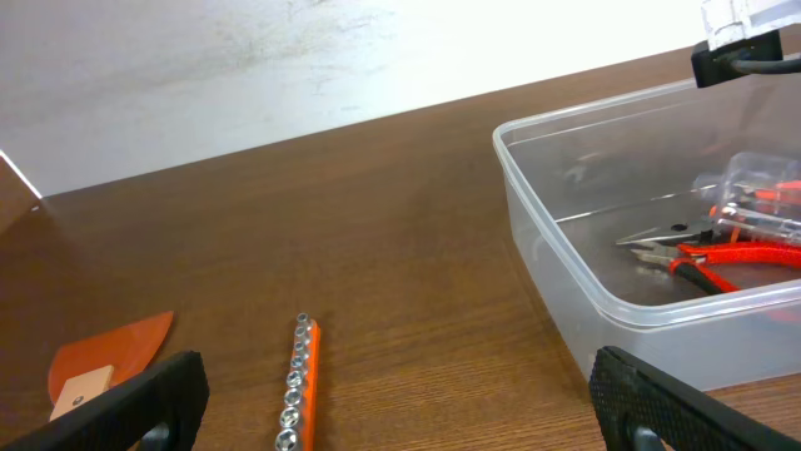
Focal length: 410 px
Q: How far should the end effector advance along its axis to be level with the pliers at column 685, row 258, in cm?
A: Approximately 17.1 cm
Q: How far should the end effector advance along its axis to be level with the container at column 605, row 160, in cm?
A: Approximately 23.7 cm
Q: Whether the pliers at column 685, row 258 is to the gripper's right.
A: Yes
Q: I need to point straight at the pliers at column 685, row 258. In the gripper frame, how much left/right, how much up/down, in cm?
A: Right: 19.7 cm; down: 7.1 cm
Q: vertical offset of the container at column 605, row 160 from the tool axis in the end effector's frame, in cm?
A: Down: 2.1 cm
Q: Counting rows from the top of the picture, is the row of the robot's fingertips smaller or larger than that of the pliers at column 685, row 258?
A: Larger
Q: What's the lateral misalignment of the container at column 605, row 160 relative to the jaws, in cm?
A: Right: 16.0 cm
